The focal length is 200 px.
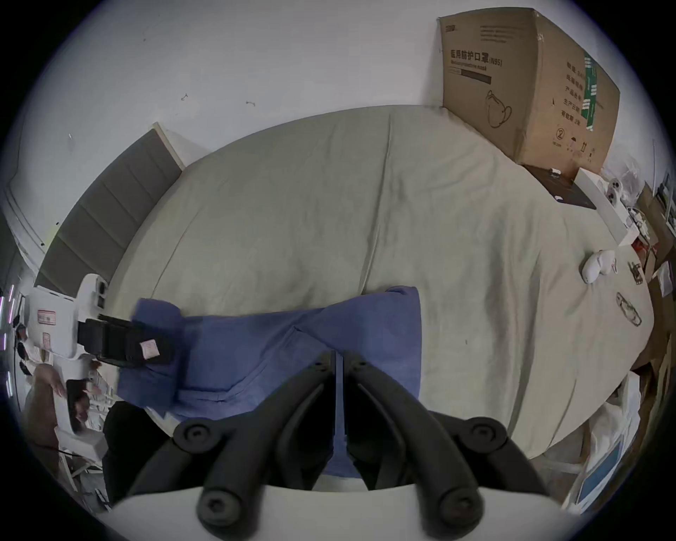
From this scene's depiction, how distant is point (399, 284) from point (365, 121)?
0.647 meters

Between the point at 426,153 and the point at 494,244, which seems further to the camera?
the point at 426,153

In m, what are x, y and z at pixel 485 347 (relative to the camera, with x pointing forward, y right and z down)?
(0.176, 0.167, 0.087)

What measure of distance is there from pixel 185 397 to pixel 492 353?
40.6 cm

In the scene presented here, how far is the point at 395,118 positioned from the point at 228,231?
67.4 centimetres

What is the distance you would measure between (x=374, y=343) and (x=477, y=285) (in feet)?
0.521

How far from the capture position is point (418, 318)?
190mm

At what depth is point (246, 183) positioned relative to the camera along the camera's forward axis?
473 millimetres

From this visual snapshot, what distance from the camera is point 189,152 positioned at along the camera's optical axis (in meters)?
0.839

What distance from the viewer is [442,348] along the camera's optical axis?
0.189 metres

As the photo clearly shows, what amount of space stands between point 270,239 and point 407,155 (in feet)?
1.181

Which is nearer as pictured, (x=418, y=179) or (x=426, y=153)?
(x=418, y=179)

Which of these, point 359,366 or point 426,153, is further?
point 426,153

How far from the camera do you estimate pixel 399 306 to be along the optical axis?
19.4 cm

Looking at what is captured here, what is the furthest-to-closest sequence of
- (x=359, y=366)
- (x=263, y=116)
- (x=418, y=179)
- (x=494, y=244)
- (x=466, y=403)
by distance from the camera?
(x=263, y=116), (x=418, y=179), (x=494, y=244), (x=466, y=403), (x=359, y=366)

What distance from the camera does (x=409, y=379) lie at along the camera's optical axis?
0.548 ft

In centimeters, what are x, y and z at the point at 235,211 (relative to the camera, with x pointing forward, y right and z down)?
(40.7, -23.5, -13.7)

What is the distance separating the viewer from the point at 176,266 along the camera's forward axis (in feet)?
1.173

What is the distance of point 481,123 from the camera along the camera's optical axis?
44.8 centimetres

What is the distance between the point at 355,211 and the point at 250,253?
0.193m

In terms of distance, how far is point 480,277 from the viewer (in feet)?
0.727

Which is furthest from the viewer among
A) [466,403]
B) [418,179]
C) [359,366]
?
[418,179]

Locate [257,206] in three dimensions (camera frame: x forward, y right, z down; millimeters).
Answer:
(395, -173, -139)
